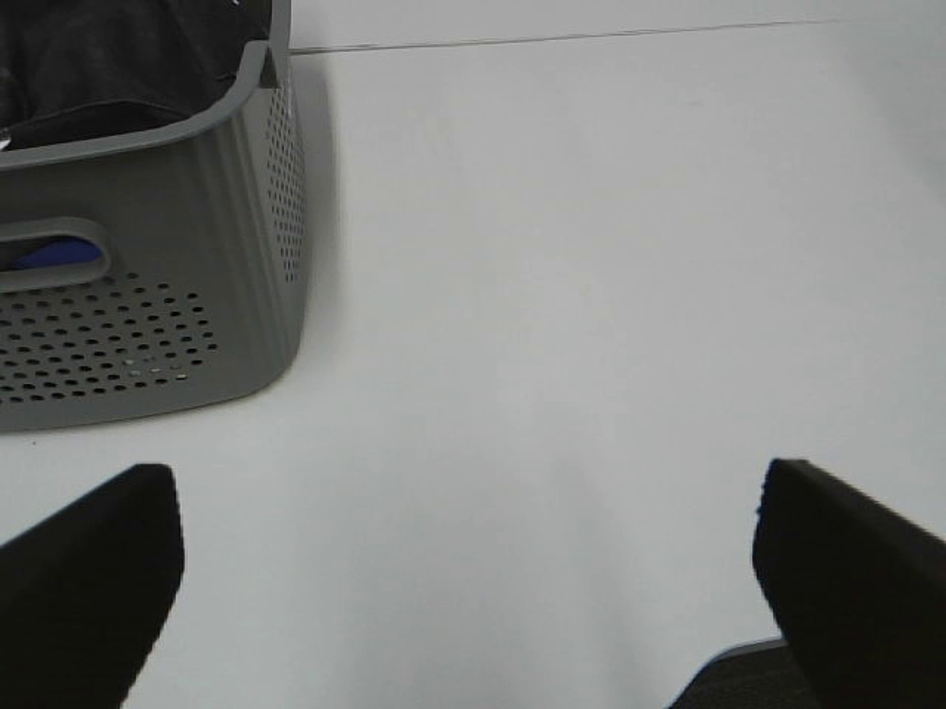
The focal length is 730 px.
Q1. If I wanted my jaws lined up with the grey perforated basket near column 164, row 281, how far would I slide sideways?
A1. 5.4 inches to the left

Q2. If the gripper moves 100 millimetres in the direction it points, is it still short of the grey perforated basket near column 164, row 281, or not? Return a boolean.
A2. true

